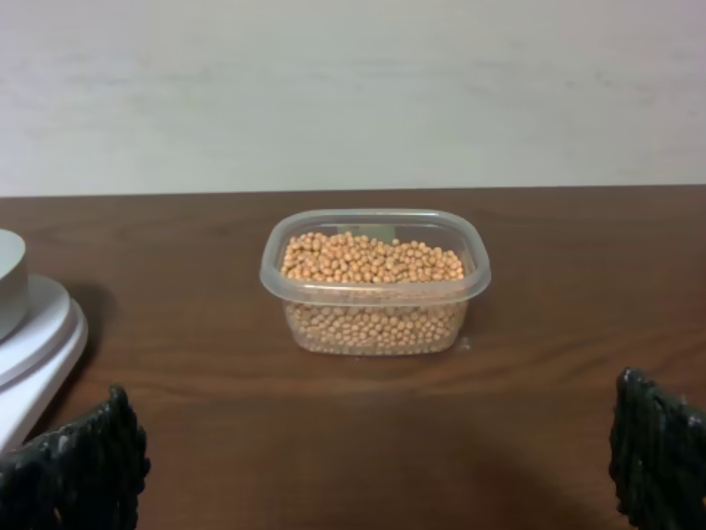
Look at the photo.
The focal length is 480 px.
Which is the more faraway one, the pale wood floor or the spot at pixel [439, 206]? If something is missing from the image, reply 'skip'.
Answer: skip
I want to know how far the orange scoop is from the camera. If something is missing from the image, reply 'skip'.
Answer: skip
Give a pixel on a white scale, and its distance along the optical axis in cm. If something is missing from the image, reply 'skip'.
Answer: [2, 368], 29.8 cm
